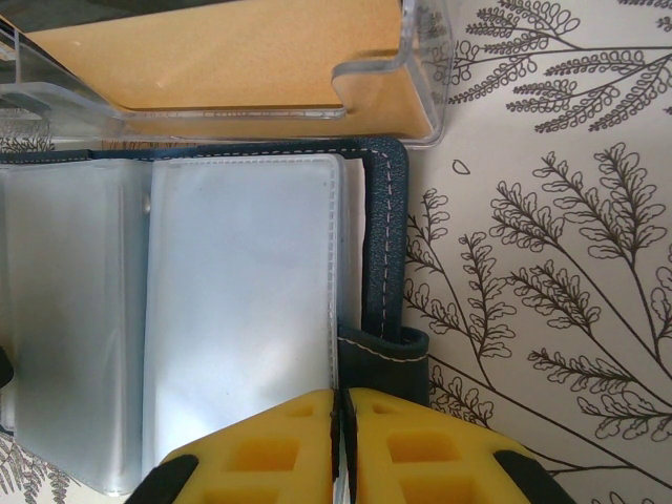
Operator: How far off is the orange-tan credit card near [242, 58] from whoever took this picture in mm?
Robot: 77 millimeters
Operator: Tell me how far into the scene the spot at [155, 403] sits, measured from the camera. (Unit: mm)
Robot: 109 millimeters
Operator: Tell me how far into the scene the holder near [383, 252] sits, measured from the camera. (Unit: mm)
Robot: 88 millimeters
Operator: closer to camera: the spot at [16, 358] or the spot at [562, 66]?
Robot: the spot at [562, 66]
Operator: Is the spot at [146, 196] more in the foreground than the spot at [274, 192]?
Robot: no
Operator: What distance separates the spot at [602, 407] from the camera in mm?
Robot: 77 millimeters
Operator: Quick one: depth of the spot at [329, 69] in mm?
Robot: 77 millimeters
